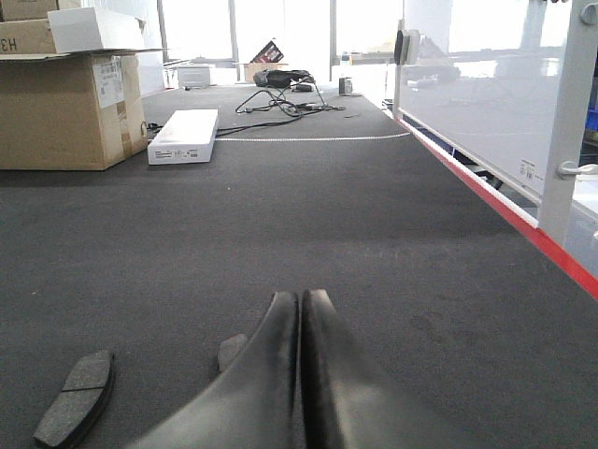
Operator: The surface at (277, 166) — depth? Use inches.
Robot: 41.4
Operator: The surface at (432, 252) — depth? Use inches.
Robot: 23.9
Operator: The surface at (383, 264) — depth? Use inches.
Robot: 22.8
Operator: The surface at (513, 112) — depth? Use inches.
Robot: 31.4
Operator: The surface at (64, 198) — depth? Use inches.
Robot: 33.7
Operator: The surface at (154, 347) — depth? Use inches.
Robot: 16.9
